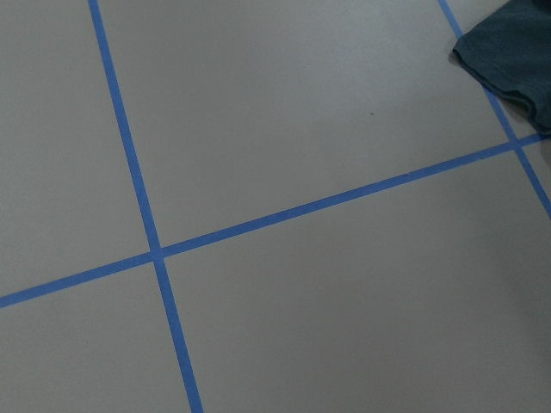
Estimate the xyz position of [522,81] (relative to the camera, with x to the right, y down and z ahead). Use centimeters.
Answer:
(28.5, -14.8, 46.2)

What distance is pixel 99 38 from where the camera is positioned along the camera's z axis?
44.4 cm

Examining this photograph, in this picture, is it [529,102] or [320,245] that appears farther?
[529,102]

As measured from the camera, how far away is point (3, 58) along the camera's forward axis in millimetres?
429

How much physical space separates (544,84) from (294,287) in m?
0.371

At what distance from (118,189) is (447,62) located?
0.395 m

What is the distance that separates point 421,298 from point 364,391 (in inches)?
4.11

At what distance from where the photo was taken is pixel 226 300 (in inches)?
14.93

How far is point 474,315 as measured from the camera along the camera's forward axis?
0.392m

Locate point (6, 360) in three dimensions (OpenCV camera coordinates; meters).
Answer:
(-0.239, 0.135, 0.352)

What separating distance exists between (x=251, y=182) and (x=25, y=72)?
271mm

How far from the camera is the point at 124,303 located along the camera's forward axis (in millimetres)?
372

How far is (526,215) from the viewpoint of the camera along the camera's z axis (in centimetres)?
42.4

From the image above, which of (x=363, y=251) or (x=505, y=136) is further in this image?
(x=505, y=136)

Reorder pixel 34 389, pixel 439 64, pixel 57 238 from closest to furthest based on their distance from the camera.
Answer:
pixel 34 389 → pixel 57 238 → pixel 439 64

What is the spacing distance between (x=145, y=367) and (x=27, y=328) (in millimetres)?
112

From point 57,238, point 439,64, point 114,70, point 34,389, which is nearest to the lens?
point 34,389

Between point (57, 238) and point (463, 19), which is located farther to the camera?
point (463, 19)

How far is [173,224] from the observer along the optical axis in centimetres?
39.5

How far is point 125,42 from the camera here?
0.444 metres

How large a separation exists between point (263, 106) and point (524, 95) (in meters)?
0.295

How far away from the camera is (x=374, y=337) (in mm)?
380

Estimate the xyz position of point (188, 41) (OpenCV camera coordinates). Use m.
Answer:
(-0.098, -0.188, 0.451)
